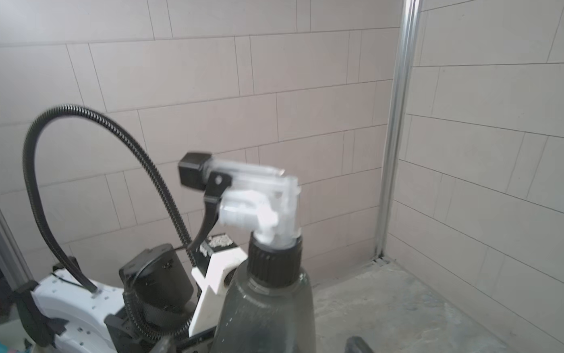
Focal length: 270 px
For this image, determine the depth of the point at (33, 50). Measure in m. 0.468 metres
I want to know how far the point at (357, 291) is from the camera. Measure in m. 0.819 metres
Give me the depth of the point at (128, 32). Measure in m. 0.524 metres
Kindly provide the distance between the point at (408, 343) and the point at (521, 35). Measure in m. 0.657 metres
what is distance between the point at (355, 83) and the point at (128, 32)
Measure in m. 0.559 metres
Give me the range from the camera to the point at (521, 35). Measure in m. 0.589 metres
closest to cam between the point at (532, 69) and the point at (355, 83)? the point at (532, 69)
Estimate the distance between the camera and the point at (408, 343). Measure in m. 0.665 metres
